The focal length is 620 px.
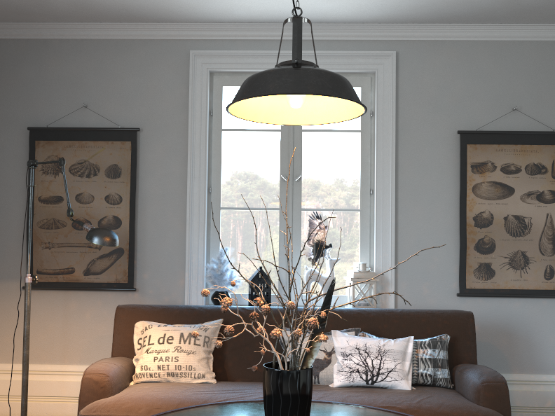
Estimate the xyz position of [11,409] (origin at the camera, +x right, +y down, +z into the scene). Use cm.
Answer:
(-183, 138, 422)

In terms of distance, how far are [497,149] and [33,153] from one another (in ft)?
10.5

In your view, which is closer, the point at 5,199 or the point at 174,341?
the point at 174,341

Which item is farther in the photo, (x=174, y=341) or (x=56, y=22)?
(x=56, y=22)

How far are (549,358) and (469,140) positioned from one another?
158cm

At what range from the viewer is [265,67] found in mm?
4378

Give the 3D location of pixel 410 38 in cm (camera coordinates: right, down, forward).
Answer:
(92, -118, 437)

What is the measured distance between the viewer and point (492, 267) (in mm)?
4225

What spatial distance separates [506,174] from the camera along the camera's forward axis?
14.0 feet

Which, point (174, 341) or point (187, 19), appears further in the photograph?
point (187, 19)

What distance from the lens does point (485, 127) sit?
4.33 metres

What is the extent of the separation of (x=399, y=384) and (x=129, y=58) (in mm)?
2857

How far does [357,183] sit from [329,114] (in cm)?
198

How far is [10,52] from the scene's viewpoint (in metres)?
4.44

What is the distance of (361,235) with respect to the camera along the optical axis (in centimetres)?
433

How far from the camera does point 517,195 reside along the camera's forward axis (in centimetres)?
425

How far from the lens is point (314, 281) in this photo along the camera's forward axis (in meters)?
4.11

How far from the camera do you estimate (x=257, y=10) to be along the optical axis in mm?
4099

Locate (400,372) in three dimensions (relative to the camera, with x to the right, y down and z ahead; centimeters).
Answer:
(65, 87, 329)

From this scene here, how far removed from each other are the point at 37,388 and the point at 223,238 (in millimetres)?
1635

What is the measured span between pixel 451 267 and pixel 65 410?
9.26 feet
